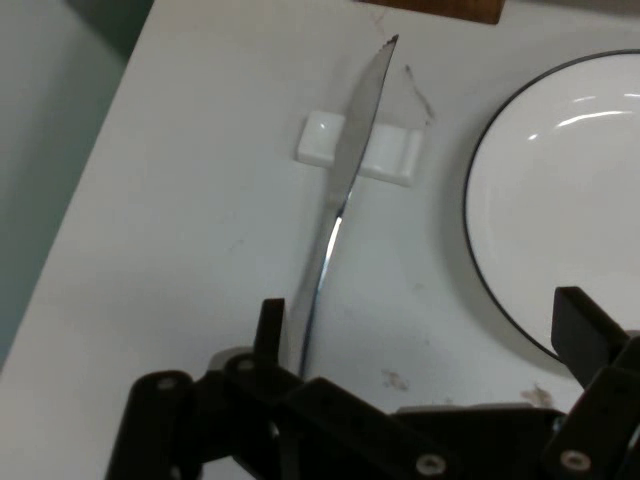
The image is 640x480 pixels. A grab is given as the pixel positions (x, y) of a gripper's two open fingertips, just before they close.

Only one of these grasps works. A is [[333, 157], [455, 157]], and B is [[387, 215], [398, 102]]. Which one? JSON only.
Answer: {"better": "B", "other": "finger_hits_object"}

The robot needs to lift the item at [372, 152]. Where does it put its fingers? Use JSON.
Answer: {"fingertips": [[290, 152], [432, 149]]}

